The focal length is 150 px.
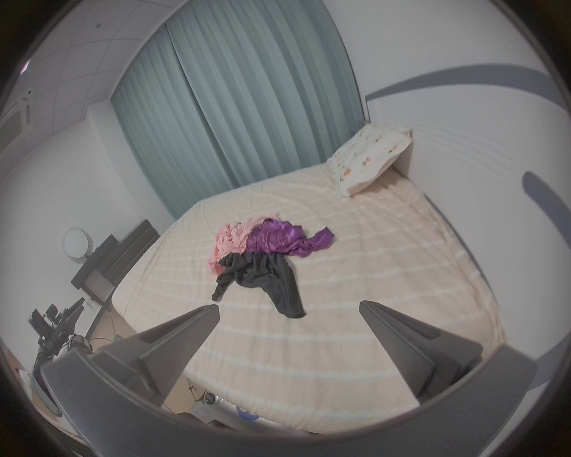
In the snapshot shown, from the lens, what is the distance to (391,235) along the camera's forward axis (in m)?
0.429

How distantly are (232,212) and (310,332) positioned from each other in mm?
923

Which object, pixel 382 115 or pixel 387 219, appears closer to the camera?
pixel 387 219

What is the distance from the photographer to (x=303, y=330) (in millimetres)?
318

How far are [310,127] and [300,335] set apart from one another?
1599 mm

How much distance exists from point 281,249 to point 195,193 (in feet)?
7.323

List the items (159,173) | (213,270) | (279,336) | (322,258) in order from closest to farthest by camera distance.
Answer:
(279,336) < (322,258) < (213,270) < (159,173)

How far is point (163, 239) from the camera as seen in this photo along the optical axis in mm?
1199

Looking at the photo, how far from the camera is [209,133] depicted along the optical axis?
153.9cm

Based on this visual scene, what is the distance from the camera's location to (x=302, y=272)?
0.456m

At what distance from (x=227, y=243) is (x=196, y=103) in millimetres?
1845

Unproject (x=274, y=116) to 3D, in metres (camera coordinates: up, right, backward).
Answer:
(1.103, -0.106, -1.306)

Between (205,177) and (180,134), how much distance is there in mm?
686

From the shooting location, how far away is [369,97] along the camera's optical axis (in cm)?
74.6

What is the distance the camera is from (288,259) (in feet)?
1.700

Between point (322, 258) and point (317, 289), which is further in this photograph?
point (322, 258)

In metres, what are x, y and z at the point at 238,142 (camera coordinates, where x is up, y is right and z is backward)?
(0.959, -0.516, -1.546)

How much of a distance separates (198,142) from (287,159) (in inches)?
45.48

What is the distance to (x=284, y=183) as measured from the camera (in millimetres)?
1146

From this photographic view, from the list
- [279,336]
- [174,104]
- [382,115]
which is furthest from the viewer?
[174,104]

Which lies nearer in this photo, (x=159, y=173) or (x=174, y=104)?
(x=174, y=104)

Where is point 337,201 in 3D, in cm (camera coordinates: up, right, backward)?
(12.4, 24.3, -67.7)

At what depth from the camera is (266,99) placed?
3.967 ft
